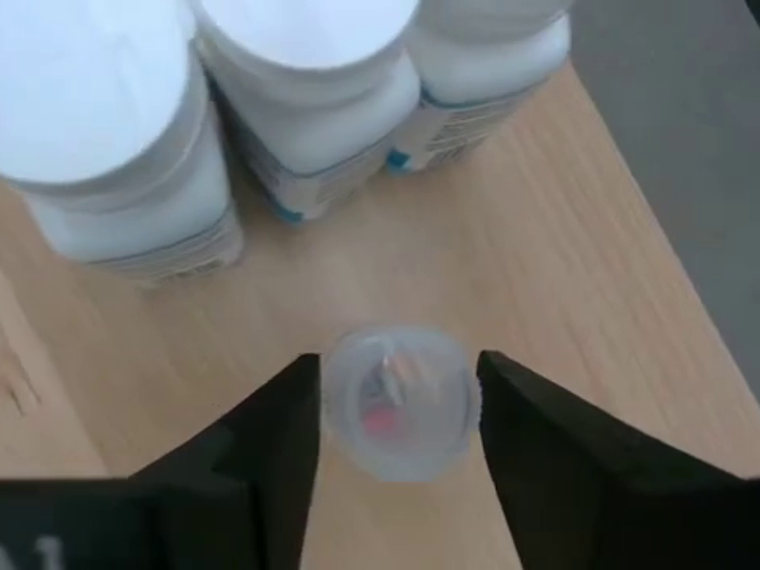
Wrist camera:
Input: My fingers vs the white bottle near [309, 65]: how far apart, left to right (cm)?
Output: For the white bottle near [309, 65]: 1.7 centimetres to the left.
